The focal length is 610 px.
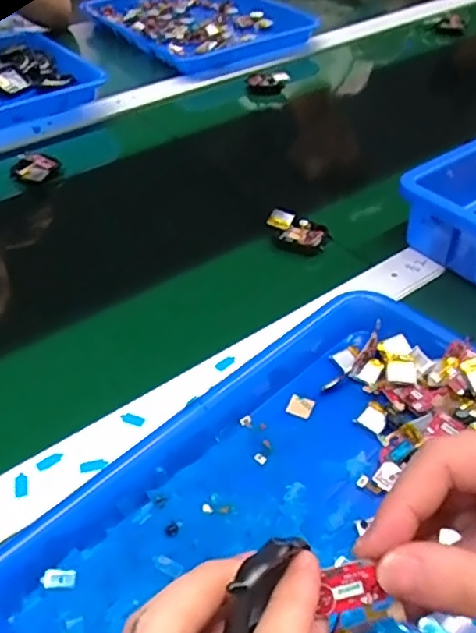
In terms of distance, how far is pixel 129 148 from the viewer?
0.750 meters

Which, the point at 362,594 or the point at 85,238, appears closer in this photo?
the point at 362,594

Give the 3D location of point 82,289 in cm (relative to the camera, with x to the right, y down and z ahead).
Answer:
(-42.5, -7.3, 167.3)

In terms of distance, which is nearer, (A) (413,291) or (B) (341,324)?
(B) (341,324)

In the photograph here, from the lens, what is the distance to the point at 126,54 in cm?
90.8

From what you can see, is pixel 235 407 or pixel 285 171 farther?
pixel 285 171

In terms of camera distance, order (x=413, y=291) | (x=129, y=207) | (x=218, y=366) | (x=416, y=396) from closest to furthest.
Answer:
1. (x=416, y=396)
2. (x=218, y=366)
3. (x=413, y=291)
4. (x=129, y=207)

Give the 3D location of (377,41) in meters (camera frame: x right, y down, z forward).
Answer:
(0.223, -0.439, 0.979)

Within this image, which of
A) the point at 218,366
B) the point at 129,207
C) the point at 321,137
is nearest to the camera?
the point at 218,366

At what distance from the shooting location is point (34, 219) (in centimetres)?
93.4

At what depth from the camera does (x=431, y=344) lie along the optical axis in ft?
1.376

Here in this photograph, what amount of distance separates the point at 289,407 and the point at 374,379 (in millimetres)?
61

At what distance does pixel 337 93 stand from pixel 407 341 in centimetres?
119.1

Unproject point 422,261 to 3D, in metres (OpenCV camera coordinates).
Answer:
(0.155, -0.046, 0.505)

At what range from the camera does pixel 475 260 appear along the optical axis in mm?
468

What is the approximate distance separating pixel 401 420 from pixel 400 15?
1.091 meters

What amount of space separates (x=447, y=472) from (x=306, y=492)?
160 mm

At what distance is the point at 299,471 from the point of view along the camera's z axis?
1.196ft

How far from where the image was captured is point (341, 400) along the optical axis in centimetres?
39.9

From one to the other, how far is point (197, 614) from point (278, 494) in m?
0.180

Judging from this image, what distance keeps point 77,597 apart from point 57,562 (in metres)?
0.022

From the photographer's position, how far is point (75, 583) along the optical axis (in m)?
0.312

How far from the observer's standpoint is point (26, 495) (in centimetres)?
35.8
